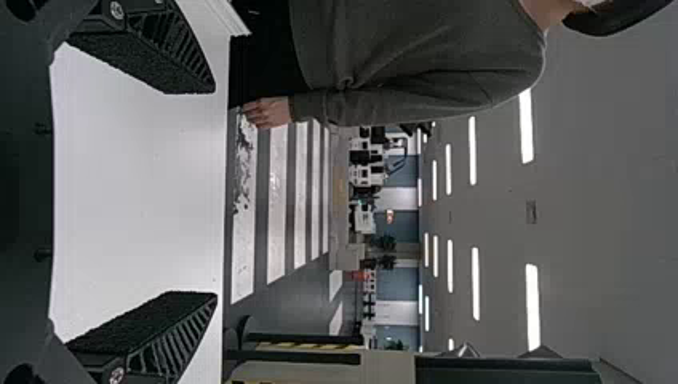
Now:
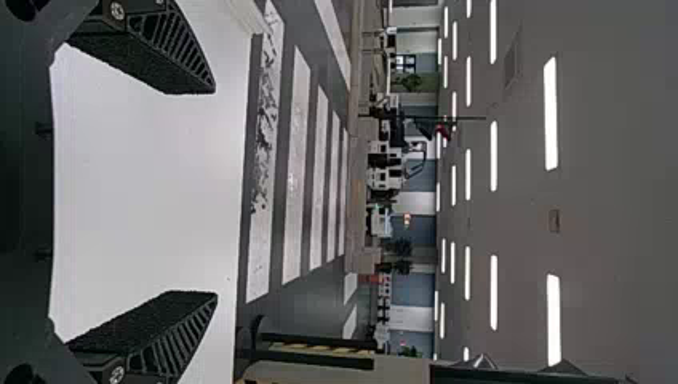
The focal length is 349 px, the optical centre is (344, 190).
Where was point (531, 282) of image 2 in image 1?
[512, 273]
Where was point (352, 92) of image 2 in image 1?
hidden
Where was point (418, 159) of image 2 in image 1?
[399, 155]
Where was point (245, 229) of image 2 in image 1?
[228, 230]
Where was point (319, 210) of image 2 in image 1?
[301, 208]
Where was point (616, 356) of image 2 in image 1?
[590, 339]
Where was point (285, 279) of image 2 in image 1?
[270, 278]
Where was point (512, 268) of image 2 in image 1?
[493, 259]
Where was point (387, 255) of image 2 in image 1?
[371, 251]
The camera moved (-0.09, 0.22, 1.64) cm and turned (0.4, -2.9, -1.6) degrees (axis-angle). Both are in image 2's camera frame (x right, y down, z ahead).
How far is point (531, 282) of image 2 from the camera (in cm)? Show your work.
Match in image 1: (512, 273)
Lens distortion: small
Without the rotation = (512, 273) rotated by (-0.4, 2.9, 1.6) degrees = (532, 283)
Shift in x = 532 − 531 = 1 px, too small to triangulate
Depth by eye ≈ 433.4 cm
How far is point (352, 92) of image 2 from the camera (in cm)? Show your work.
Match in image 1: hidden, so can't triangulate
Depth by eye ≈ 664.6 cm
